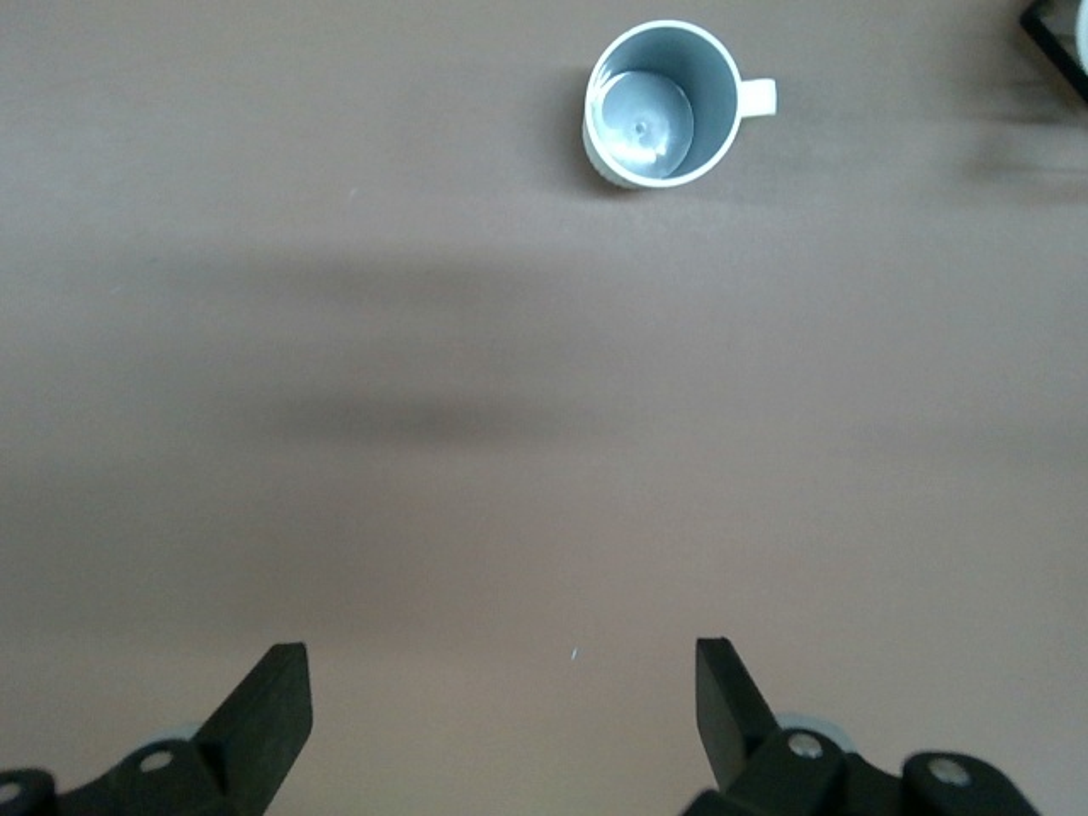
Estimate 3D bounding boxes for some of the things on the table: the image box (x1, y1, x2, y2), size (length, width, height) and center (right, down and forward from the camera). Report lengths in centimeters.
1. white mug: [583, 20, 777, 189], [9.1, 8.5, 8.8], [6.6, -17.1, 38.9] cm

